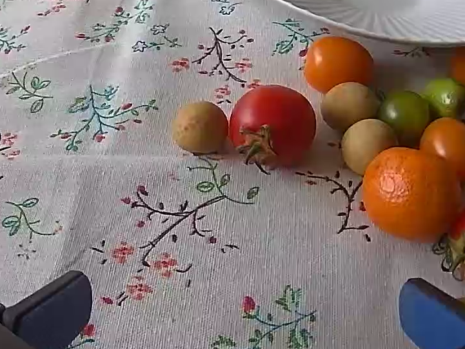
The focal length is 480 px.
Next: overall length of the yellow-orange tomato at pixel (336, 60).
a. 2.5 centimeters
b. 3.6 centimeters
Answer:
b
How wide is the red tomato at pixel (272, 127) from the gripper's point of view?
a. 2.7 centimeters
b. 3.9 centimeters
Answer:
b
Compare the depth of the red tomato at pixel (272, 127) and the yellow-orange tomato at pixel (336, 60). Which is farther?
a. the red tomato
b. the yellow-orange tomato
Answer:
b
